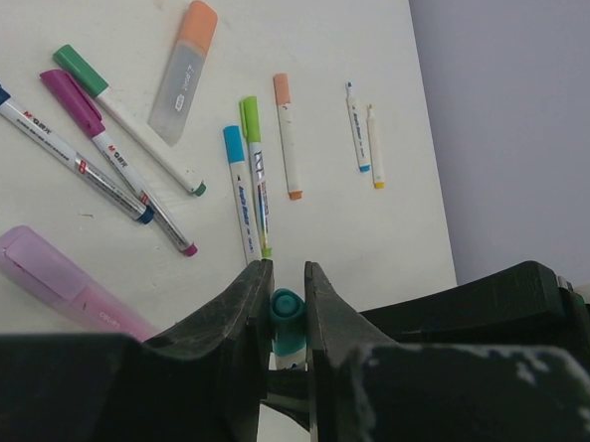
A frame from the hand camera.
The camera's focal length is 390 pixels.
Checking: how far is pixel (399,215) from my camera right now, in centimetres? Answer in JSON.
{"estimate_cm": 54.4}
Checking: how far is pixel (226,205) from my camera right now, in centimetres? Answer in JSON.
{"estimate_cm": 31.6}
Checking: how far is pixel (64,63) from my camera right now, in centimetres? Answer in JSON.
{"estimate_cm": 22.7}
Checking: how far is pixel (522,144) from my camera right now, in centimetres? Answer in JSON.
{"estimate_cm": 63.4}
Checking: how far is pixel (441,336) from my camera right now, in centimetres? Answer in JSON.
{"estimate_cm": 14.7}
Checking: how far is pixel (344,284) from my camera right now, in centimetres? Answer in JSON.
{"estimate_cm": 42.5}
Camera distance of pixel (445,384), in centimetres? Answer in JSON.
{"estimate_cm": 3.2}
